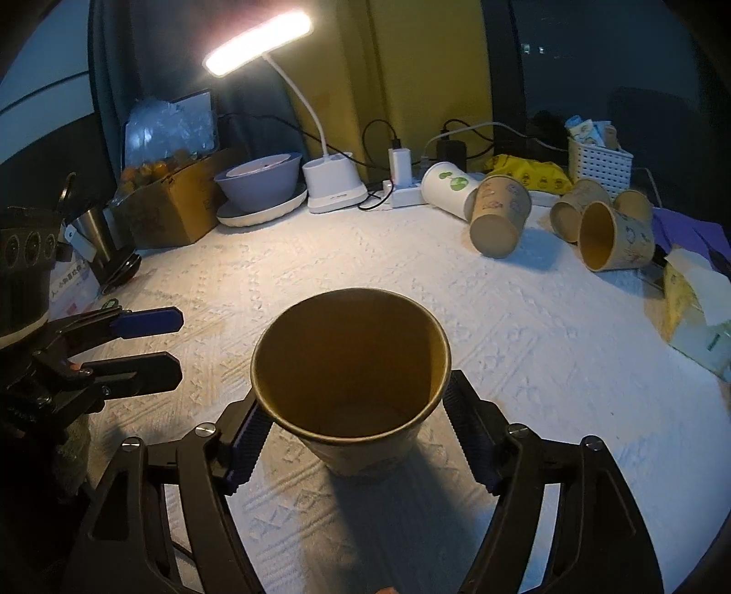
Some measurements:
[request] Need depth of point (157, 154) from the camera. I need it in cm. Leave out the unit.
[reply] 37.5
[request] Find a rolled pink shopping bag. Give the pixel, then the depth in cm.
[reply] No rolled pink shopping bag visible.
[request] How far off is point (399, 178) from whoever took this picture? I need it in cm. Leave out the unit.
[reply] 40.4
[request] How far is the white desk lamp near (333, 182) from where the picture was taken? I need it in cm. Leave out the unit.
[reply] 45.0
